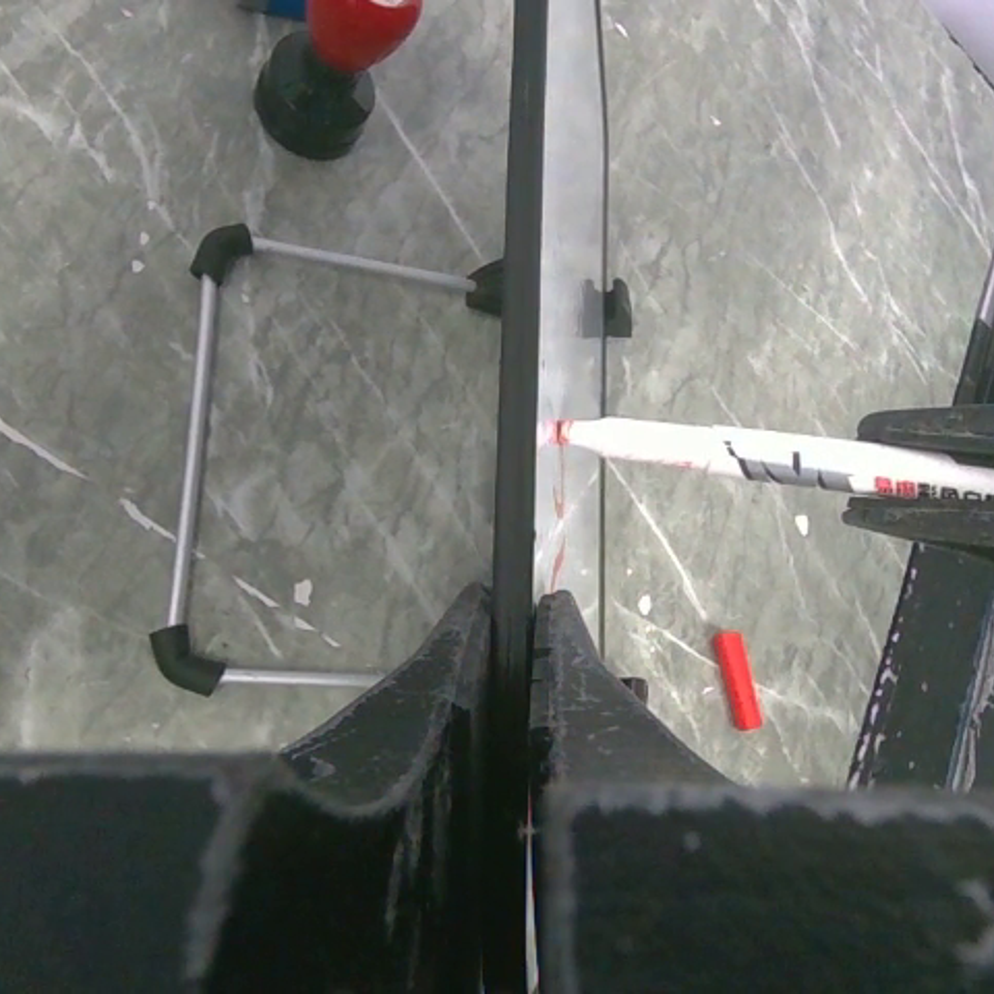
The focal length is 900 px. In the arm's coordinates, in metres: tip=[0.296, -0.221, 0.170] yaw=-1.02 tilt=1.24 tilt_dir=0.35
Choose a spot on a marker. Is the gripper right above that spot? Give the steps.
Marker: at (771, 456)
Spot straight below the gripper: (277, 685)
Gap right in the image ≈ 0.045 m
Gap up in the image ≈ 0.031 m
Image right, in the arm's axes = (cos(yaw), sin(yaw)) = (cos(-1.02), sin(-1.02)) = (0.523, -0.852)
Image up, in the arm's axes = (-sin(yaw), cos(yaw)) = (0.852, 0.523)
Move = gap right * image right + gap up * image up = 0.045 * (0.523, -0.852) + 0.031 * (0.852, 0.523) = (0.050, -0.022) m
New position = tip + move = (0.296, -0.221) + (0.050, -0.022) = (0.346, -0.243) m
Length of the move = sqrt(0.050^2 + (-0.022)^2) = 0.055 m
Lined up (within 0.02 m)? 0.055 >= 0.02, so no
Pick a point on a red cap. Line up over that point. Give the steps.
Red cap: at (727, 642)
Spot straight below the gripper: (277, 685)
Gap right in the image ≈ 0.187 m
Gap up in the image ≈ 0.029 m
Image right, in the arm's axes = (cos(yaw), sin(yaw)) = (cos(-1.02), sin(-1.02)) = (0.523, -0.852)
Image up, in the arm's axes = (-sin(yaw), cos(yaw)) = (0.852, 0.523)
Move = gap right * image right + gap up * image up = 0.187 * (0.523, -0.852) + 0.029 * (0.852, 0.523) = (0.123, -0.144) m
New position = tip + move = (0.296, -0.221) + (0.123, -0.144) = (0.419, -0.365) m
Length of the move = sqrt(0.123^2 + (-0.144)^2) = 0.189 m
Lined up to begin with (within 0.02 m)? 0.189 >= 0.02, so no
